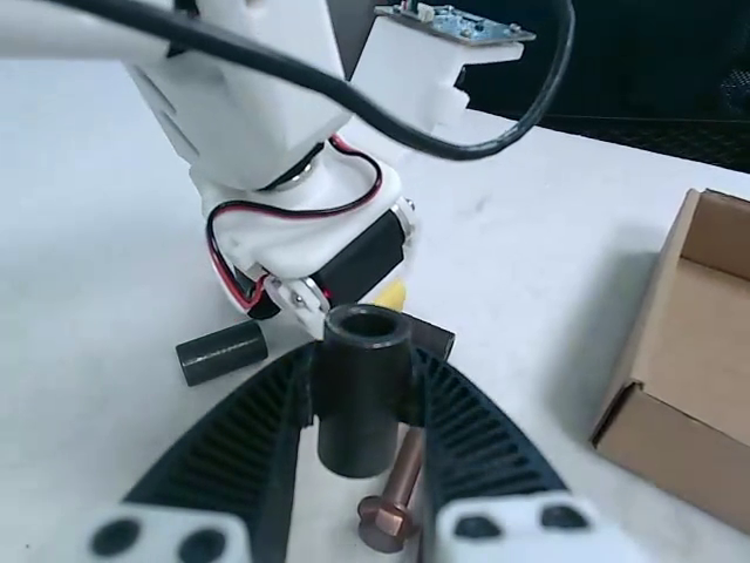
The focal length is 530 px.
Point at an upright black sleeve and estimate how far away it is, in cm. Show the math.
Position in the image: (366, 428)
Endpoints: (359, 303), (366, 478)
Size in the image = sqrt((366 - 359)^2 + (478 - 303)^2) = 175 px
Actual size: about 3.9 cm
Depth = focal length * actual size / size in the image = 530 * 3.9 / 175 = 11.8 cm
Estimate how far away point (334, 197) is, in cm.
15.1
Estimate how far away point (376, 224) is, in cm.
15.5
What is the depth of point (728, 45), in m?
0.616
